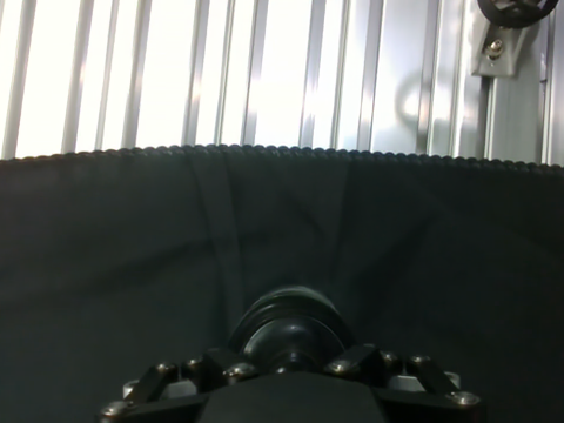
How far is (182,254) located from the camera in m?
0.35

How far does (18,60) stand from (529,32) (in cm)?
34.8

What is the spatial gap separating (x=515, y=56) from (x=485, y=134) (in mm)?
54

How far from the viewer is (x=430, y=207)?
35.1 centimetres

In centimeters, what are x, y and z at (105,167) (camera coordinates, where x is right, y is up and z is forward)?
(-11.6, 2.9, 35.5)

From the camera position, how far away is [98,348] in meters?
0.35

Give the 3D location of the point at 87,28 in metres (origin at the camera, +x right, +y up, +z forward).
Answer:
(-0.132, 0.124, 0.366)

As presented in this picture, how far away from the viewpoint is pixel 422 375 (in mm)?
147

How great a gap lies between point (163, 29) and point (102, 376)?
0.766ft

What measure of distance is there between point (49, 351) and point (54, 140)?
138 millimetres

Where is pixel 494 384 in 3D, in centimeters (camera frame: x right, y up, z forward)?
(13.8, -11.3, 34.3)

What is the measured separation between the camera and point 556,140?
355mm

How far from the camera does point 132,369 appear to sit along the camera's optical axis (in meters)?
0.35

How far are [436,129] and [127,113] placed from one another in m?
0.21

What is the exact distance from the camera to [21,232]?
353 mm

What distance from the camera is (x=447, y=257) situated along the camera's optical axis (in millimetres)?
349

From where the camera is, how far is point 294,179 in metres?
0.35

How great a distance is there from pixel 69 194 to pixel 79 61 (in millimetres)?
91
